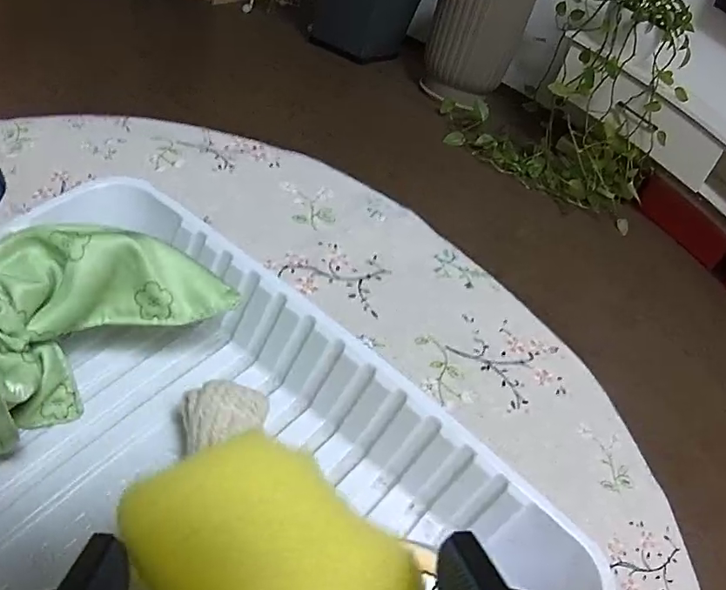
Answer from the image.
| measured depth of pixel 259,412 | 179 millimetres |
| greater camera distance (pixel 211,559, pixel 312,354) | pixel 312,354 |
| pixel 12,271 z distance from camera | 148 millimetres |
| line length pixel 211,559 to pixel 12,271 | 115 millimetres |
| pixel 219,221 depth estimate | 264 millimetres |
